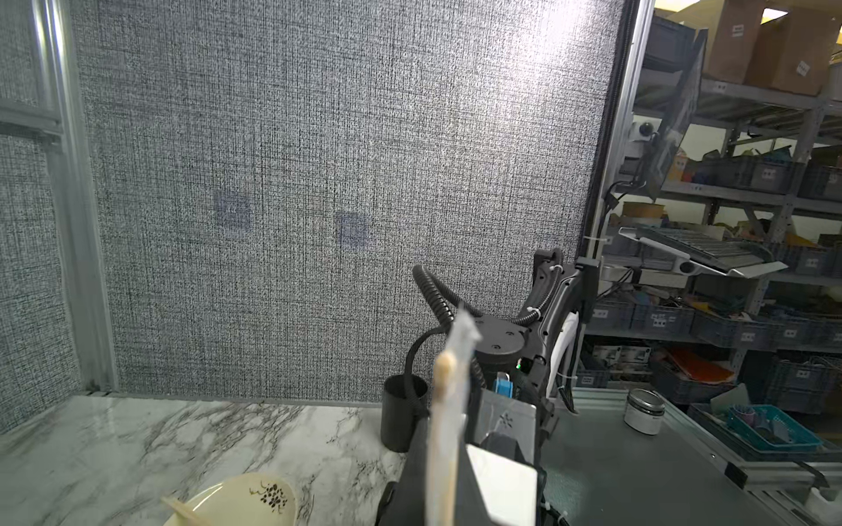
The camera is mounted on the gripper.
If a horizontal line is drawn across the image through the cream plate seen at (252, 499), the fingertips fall above it.
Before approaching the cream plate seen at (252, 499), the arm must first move 9.0 inches to the left and 13.0 inches down.
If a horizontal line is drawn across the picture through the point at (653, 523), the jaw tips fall above it.
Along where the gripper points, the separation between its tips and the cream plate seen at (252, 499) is 5.8 inches.
